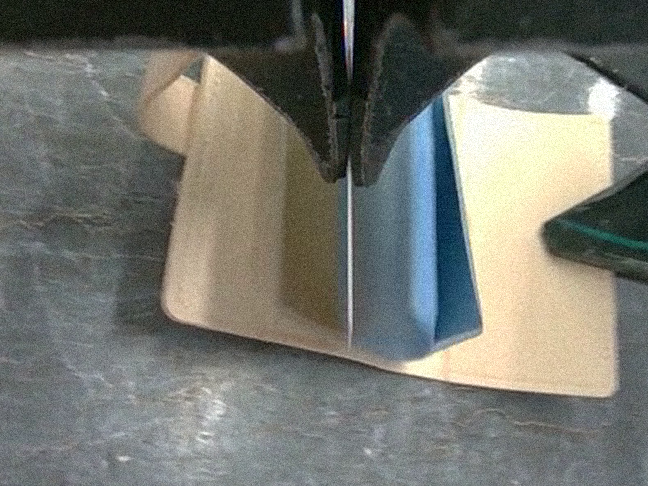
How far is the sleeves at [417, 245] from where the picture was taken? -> Looks like 0.160 metres.
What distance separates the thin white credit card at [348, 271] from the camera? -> 0.164 metres or so.
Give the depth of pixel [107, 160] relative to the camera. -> Somewhere near 0.176 metres.
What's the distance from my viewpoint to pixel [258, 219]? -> Somewhere near 0.183 metres.
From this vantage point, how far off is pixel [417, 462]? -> 0.197 metres, roughly.
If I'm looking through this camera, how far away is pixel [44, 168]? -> Looks like 0.168 metres.
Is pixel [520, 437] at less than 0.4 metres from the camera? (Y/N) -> Y
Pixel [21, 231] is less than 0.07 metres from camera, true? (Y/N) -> N
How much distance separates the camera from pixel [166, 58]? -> 0.181 metres from the camera.
